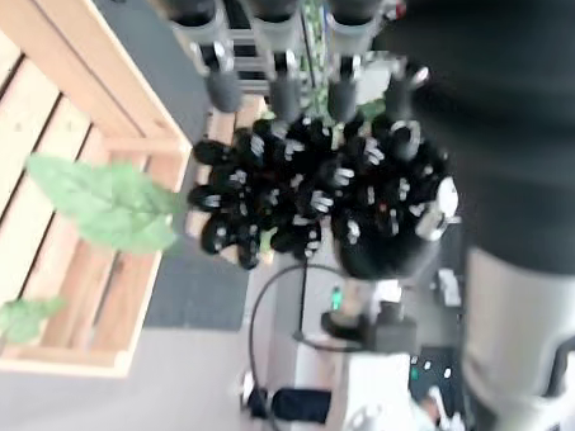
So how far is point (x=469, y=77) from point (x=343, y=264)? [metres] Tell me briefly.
The distance of point (x=469, y=77) from point (x=343, y=264) is about 0.199 metres.
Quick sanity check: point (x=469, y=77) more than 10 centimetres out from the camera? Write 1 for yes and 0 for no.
0
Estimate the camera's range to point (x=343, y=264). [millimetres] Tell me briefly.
Point (x=343, y=264) appears at a camera distance of 253 millimetres.
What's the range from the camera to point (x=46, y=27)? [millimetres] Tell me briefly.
Point (x=46, y=27) is at a depth of 476 millimetres.
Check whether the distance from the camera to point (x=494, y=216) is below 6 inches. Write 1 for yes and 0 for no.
1
